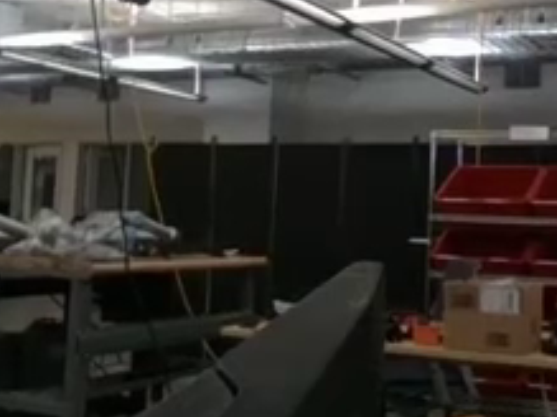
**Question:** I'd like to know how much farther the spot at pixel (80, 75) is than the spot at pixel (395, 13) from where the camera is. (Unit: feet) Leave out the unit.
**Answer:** 3.3

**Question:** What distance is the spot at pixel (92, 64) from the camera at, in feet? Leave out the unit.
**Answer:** 19.4

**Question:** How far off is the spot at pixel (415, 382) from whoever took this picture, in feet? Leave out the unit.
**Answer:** 11.7

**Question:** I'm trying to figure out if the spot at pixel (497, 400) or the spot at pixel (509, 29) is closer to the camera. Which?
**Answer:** spot at pixel (497, 400)

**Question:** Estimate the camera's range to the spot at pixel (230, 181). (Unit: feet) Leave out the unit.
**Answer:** 18.1

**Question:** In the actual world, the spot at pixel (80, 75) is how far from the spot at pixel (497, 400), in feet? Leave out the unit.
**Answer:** 12.5

